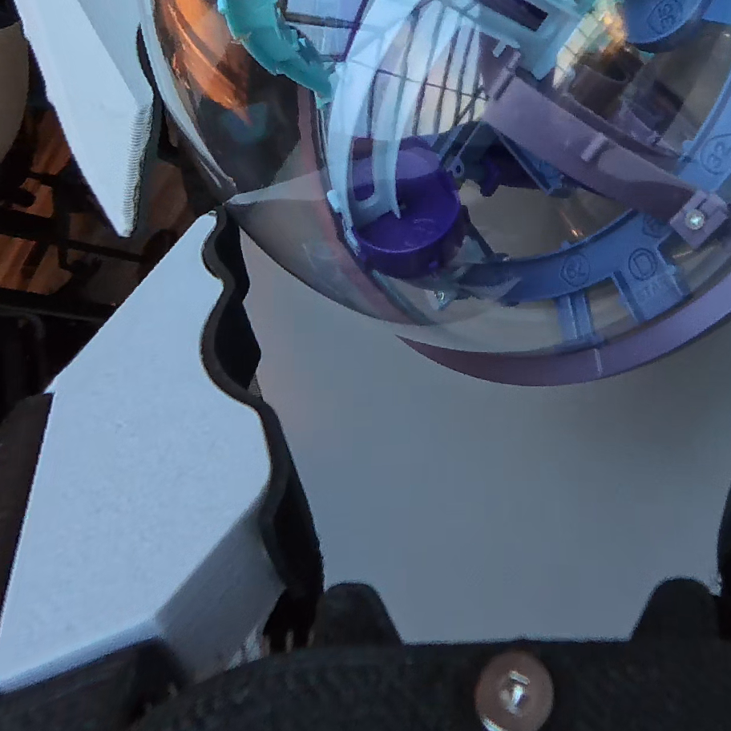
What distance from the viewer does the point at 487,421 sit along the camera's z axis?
250 millimetres

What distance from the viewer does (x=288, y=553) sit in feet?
0.272

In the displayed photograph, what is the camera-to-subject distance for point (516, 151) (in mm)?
102

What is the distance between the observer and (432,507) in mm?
269

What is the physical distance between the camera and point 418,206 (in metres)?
0.108

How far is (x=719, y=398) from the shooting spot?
0.581 feet

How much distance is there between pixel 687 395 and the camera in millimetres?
185
